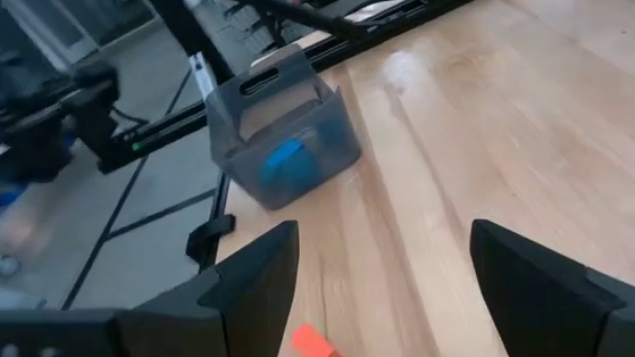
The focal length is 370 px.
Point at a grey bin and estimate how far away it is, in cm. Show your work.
Pixel: (284, 144)
Endpoints: (219, 165), (340, 93)
Apparent span = √((340 − 219)² + (165 − 93)²) = 141 px
Physical span ≈ 12.8 cm
Depth = focal length × physical span ÷ apparent span = 370 × 12.8 ÷ 141 = 33.6 cm
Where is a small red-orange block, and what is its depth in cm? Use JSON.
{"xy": [312, 345], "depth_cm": 23.4}
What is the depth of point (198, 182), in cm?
224.0
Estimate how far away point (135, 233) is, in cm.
211.6
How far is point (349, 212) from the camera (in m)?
0.339
